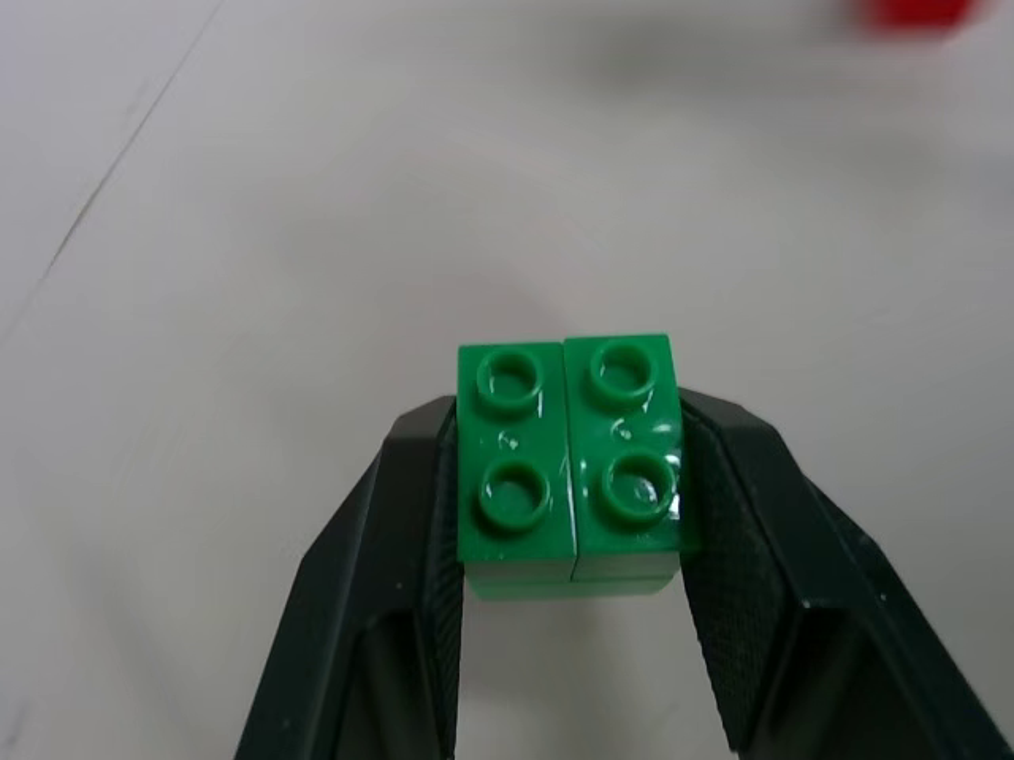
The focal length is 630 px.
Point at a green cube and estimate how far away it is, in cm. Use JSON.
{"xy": [515, 507], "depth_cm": 8.2}
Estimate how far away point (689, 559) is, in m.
0.083
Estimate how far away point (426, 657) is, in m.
0.063
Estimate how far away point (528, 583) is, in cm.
9.2
